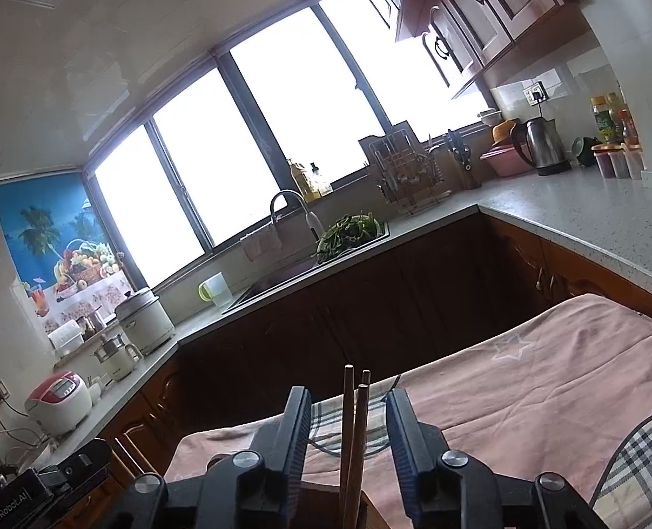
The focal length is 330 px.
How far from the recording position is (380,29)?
5.400 ft

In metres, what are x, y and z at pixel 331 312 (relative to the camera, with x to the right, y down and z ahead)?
(0.021, 0.187, 1.296)

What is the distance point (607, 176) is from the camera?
2.196 feet

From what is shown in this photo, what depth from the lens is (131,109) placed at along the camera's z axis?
187.0 centimetres

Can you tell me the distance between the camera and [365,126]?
1.806 meters

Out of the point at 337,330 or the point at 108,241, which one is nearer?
the point at 337,330

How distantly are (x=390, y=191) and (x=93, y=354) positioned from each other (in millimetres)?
1648

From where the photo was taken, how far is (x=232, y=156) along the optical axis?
77.75 inches

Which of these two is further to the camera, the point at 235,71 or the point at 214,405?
the point at 235,71

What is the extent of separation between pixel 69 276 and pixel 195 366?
43.81 inches

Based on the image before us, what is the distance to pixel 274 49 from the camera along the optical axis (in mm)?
1765

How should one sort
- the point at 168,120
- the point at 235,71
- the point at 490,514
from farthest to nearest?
1. the point at 168,120
2. the point at 235,71
3. the point at 490,514

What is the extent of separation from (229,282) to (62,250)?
3.908 ft

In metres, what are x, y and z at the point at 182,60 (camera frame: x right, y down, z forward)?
(-0.915, -1.331, 1.691)

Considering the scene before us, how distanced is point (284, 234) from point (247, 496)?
1756 mm

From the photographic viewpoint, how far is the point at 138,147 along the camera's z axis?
2021 millimetres

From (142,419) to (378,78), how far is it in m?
2.083

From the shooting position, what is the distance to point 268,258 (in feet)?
6.047

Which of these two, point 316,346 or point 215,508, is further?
point 316,346

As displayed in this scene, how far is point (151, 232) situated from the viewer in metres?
2.173

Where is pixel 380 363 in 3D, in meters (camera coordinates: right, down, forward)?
(0.228, 0.411, 1.333)

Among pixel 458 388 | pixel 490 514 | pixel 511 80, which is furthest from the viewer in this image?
pixel 511 80

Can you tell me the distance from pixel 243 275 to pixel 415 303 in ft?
3.471
